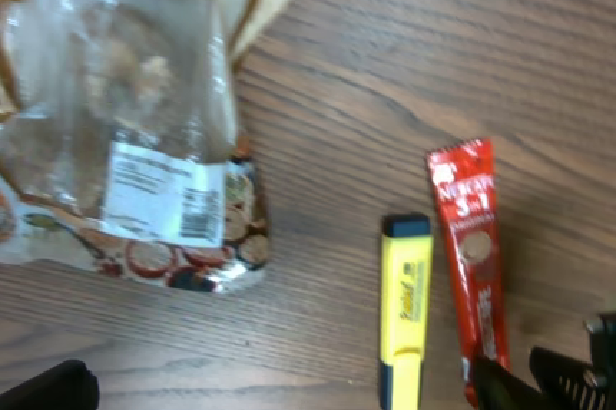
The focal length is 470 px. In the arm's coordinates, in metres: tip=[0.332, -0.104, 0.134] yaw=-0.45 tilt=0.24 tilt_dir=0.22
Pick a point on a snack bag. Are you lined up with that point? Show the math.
Snack bag: at (90, 174)
Where the gripper would land: (286, 204)
Offset right in the picture ≈ -0.078 m
Offset up in the picture ≈ 0.023 m
Picture right, in the arm's axes = (cos(yaw), sin(yaw)) = (cos(-0.45), sin(-0.45)) = (0.900, -0.435)
Picture up, in the arm's axes = (-sin(yaw), cos(yaw)) = (0.435, 0.900)
Move = offset right × picture right + offset up × picture up = -0.078 × (0.900, -0.435) + 0.023 × (0.435, 0.900) = (-0.060, 0.055) m
Goal = tip + move = (0.332, -0.104) + (-0.060, 0.055) = (0.272, -0.049) m
Distance to move = √((-0.060)² + 0.055²) = 0.081 m
Lined up (within 0.02 m)? 0.081 ≥ 0.02, so no
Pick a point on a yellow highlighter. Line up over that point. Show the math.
Yellow highlighter: at (406, 228)
Where the gripper would land: (286, 204)
Offset right in the picture ≈ 0.058 m
Offset up in the picture ≈ -0.011 m
Picture right, in the arm's axes = (cos(yaw), sin(yaw)) = (cos(-0.45), sin(-0.45)) = (0.900, -0.435)
Picture up, in the arm's axes = (-sin(yaw), cos(yaw)) = (0.435, 0.900)
Move = offset right × picture right + offset up × picture up = 0.058 × (0.900, -0.435) + (-0.011) × (0.435, 0.900) = (0.047, -0.035) m
Goal = tip + move = (0.332, -0.104) + (0.047, -0.035) = (0.379, -0.139) m
Distance to move = √(0.047² + (-0.035)²) = 0.059 m
Lined up already (within 0.02 m)? 0.059 ≥ 0.02, so no
